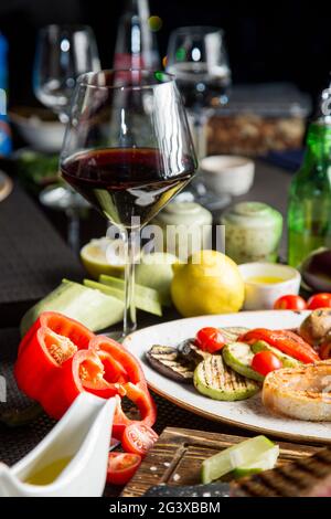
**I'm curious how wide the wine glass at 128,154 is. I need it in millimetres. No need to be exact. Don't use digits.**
One hundred six millimetres.

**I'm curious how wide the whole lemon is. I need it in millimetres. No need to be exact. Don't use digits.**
Sixty-four millimetres.

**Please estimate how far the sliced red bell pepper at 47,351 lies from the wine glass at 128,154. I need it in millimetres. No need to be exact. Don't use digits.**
One hundred eighty-six millimetres.

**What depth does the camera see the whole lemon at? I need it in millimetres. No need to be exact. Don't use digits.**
One thousand two hundred thirty millimetres.

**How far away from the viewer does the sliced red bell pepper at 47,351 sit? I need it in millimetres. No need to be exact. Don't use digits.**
One thousand fifty-five millimetres.

